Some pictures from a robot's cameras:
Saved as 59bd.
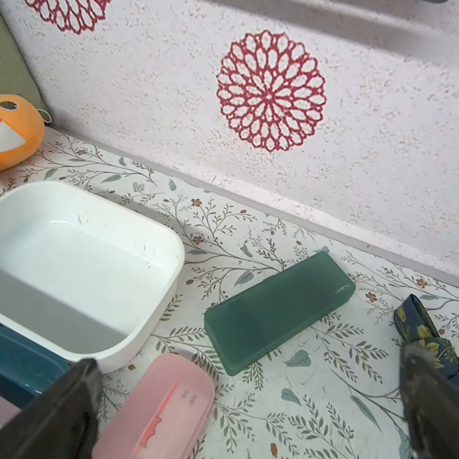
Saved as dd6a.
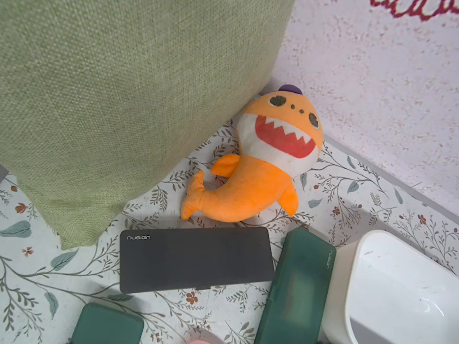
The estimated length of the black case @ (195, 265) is 0.19 meters.
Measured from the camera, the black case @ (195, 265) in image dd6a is 0.31 meters away.
